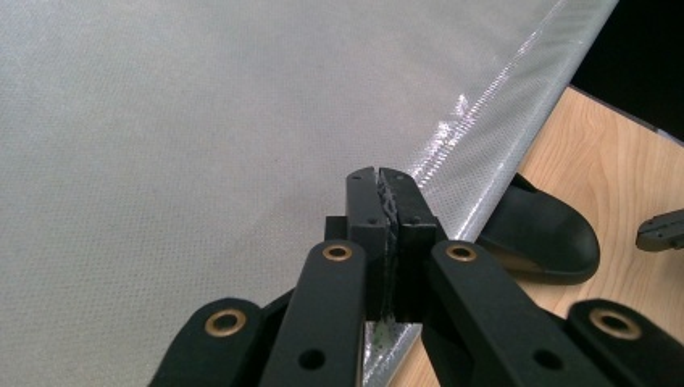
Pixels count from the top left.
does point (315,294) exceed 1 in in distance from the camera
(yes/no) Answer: yes
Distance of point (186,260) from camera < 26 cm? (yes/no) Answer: yes
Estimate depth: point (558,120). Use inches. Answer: About 17.2 in.
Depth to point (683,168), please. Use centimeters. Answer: Estimated at 41.8 cm.
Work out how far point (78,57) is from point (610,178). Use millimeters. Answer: approx 508 mm
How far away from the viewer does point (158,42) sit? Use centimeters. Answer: Looks like 23.2 cm.
